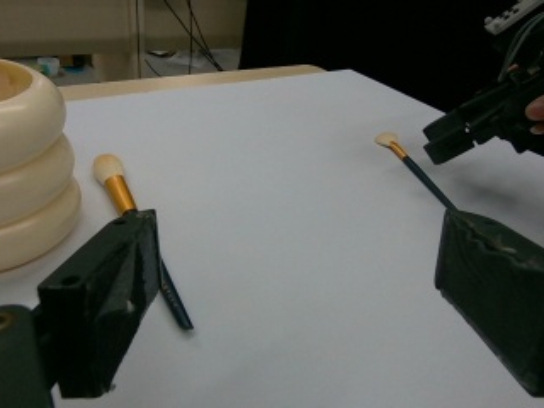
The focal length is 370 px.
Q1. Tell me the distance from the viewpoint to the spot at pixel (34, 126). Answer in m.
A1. Around 0.190 metres

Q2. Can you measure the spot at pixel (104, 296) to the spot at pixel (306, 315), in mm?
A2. Around 178 millimetres

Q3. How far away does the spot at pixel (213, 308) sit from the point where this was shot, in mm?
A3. Around 223 millimetres

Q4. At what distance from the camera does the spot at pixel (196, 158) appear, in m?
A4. Around 0.356 metres

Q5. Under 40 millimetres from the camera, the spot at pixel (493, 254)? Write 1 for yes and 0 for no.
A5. 0

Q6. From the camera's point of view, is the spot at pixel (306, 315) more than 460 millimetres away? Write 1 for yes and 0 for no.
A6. 0

